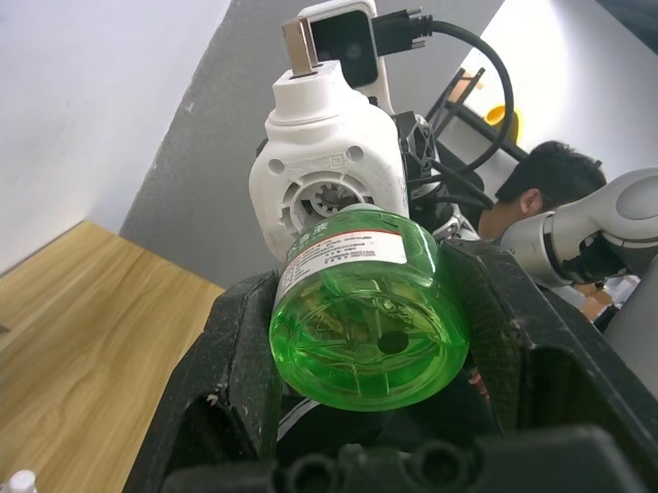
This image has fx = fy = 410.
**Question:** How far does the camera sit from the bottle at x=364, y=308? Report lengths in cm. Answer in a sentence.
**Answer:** By my estimate, the bottle at x=364, y=308 is 8.7 centimeters from the camera.

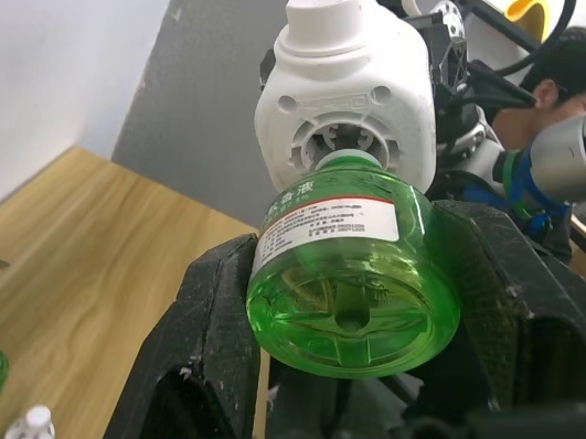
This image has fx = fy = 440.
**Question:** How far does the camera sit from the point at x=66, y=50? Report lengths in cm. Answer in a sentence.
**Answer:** By my estimate, the point at x=66, y=50 is 33.8 centimeters from the camera.

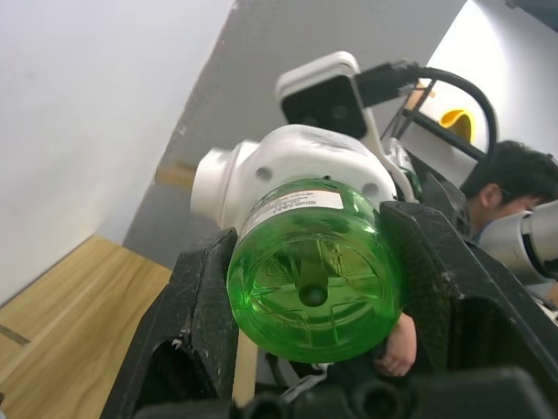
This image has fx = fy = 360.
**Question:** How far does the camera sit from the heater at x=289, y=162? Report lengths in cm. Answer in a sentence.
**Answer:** By my estimate, the heater at x=289, y=162 is 12.2 centimeters from the camera.

